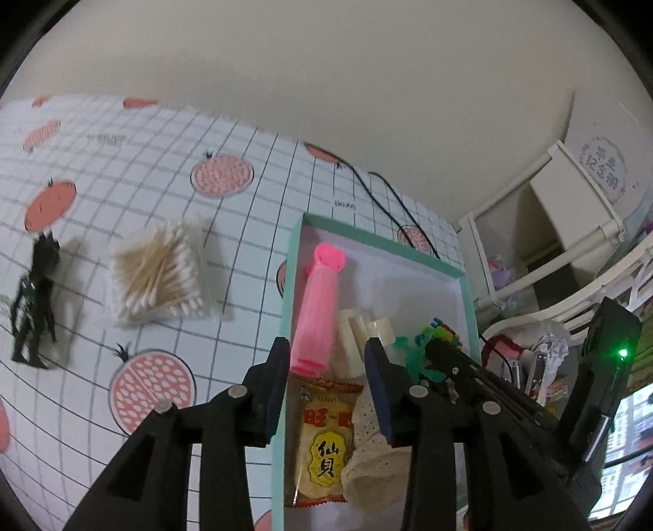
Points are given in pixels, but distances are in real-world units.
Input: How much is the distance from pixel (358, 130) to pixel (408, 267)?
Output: 246mm.
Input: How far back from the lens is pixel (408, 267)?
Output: 281mm.
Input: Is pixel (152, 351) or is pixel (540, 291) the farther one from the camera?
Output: Pixel (540, 291).
